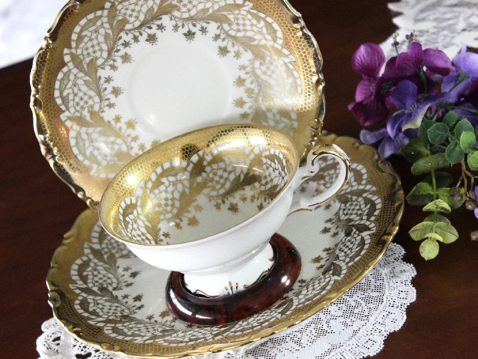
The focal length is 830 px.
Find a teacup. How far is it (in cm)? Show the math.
Position in the image: (214, 203)
Edges: (110, 233), (348, 161)
Size in pixels = sqrt((348 - 110)^2 + (233 - 161)^2) = 249 px
Physical size ≈ 13.1 cm
Distance = focal length * physical size / size in pixels = 830 * 13.1 / 249 = 43.7 cm
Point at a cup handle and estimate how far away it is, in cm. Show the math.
Position in the image: (314, 170)
Edges: (290, 213), (340, 148)
Size in pixels = sqrt((340 - 290)^2 + (213 - 148)^2) = 82 px
Physical size ≈ 4.1 cm
Distance = focal length * physical size / size in pixels = 830 * 4.1 / 82 = 41.5 cm
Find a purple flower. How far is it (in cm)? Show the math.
Position in the image: (369, 85)
Edges: (368, 42), (371, 124)
Size in pixels = sqrt((371 - 368)^2 + (124 - 42)^2) = 82 px
Physical size ≈ 4.5 cm
Distance = focal length * physical size / size in pixels = 830 * 4.5 / 82 = 45.5 cm
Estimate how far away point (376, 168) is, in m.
0.464
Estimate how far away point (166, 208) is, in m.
0.449
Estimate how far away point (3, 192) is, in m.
0.544
